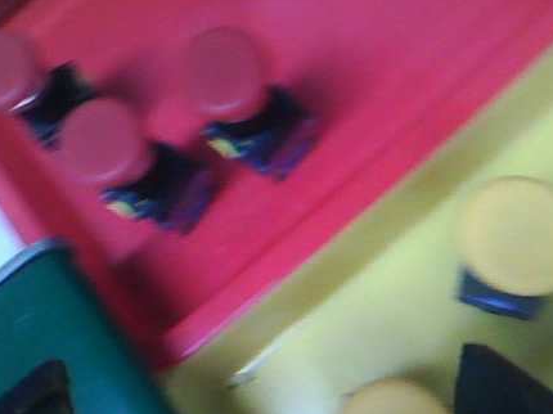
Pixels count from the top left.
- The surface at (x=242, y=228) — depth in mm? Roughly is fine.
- Roughly 293mm from the viewpoint.
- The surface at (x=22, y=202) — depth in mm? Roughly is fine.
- Roughly 289mm from the viewpoint.
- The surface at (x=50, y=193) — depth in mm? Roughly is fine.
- Roughly 309mm from the viewpoint.
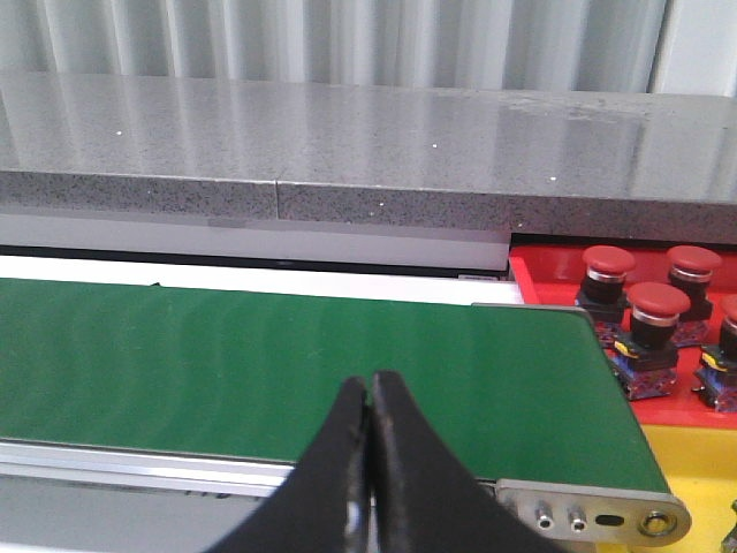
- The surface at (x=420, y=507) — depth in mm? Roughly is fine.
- Roughly 69mm from the viewpoint.
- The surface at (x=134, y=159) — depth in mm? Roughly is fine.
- Roughly 560mm from the viewpoint.
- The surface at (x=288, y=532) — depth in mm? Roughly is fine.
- Roughly 64mm from the viewpoint.
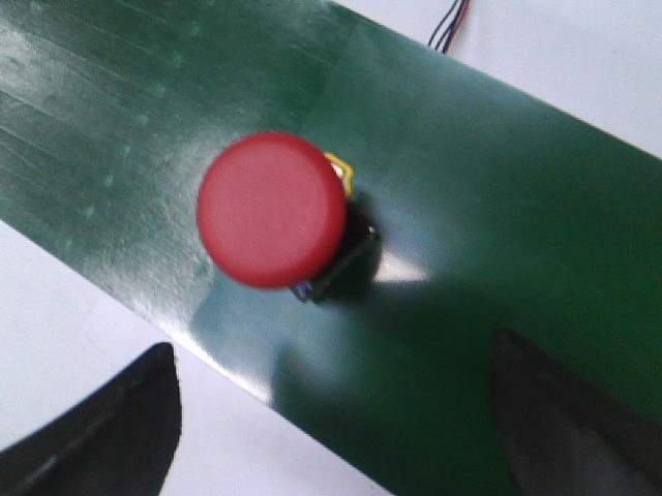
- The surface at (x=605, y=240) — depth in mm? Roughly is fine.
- Roughly 171mm from the viewpoint.
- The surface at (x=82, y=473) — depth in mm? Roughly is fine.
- Roughly 73mm from the viewpoint.
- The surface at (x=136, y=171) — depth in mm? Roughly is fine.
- Roughly 203mm from the viewpoint.
